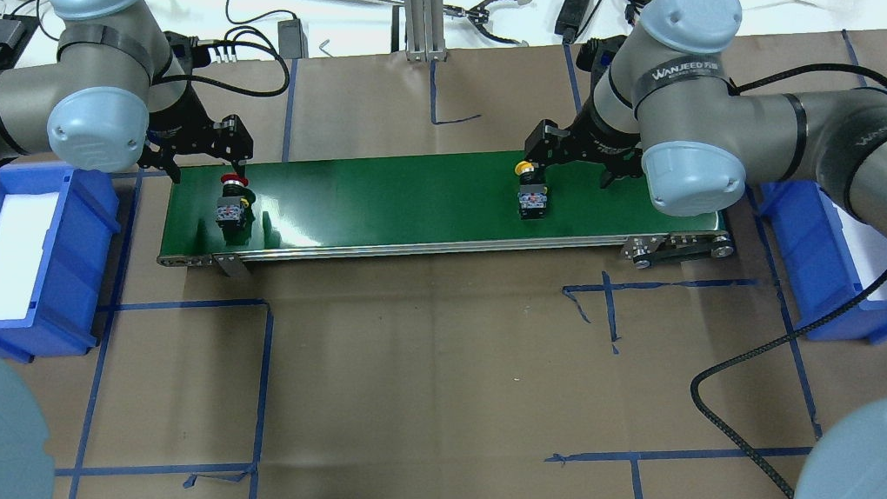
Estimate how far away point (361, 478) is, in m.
0.780
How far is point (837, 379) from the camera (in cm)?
80.0
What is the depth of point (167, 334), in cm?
88.2
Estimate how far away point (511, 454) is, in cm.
78.6
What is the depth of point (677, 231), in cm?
83.0
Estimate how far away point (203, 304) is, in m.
0.901
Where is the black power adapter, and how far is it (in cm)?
(574, 7), 120.6 cm
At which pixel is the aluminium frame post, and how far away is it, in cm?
(424, 9), 97.2 cm
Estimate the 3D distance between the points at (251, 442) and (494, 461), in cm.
32.1
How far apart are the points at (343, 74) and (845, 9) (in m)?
0.968
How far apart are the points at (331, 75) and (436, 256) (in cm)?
42.0
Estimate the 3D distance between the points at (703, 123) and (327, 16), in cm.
96.1
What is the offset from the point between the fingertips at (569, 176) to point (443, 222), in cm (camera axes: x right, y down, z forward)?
-16.6, 5.5, 4.6
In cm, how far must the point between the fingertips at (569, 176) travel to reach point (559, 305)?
18.1
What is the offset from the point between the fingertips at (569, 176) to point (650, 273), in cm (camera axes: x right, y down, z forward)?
13.3, 12.6, 6.3
